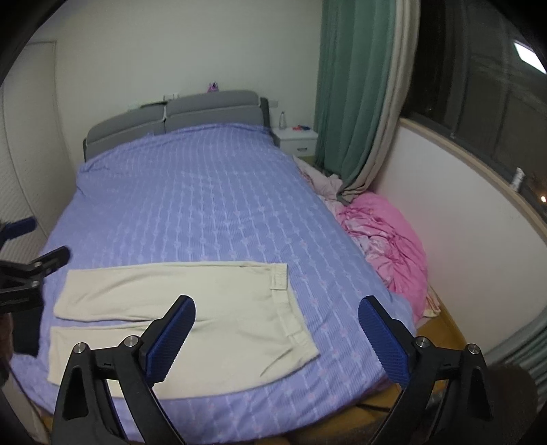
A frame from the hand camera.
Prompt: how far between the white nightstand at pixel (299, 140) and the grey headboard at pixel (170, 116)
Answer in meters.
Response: 1.247m or so.

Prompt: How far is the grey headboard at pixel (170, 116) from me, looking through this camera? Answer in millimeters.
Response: Maybe 1439mm.

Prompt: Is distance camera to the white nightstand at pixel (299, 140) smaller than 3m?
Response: Yes

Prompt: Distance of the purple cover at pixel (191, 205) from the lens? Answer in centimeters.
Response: Depth: 87.9cm.

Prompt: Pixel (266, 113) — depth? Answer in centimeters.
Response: Estimated at 168.6cm.

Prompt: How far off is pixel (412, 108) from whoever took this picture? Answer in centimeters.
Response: About 99.0cm from the camera.

